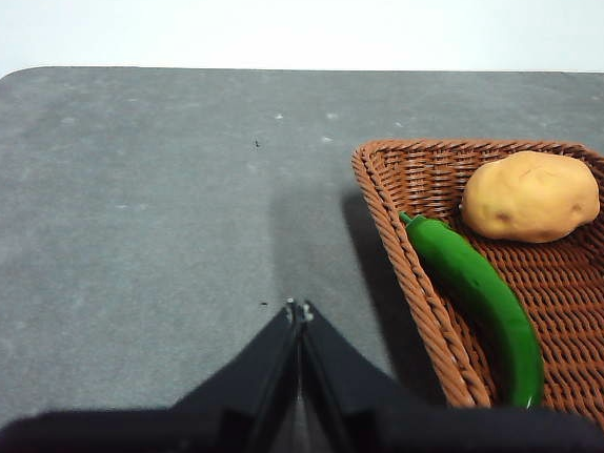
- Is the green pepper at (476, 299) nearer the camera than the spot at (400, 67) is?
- Yes
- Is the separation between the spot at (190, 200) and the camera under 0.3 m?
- No
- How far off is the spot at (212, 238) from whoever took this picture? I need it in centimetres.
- 35.7 cm
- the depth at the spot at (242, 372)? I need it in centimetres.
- 9.0 cm
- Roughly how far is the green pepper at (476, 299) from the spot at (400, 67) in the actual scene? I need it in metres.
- 0.584 m
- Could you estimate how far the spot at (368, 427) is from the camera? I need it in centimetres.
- 6.1 cm
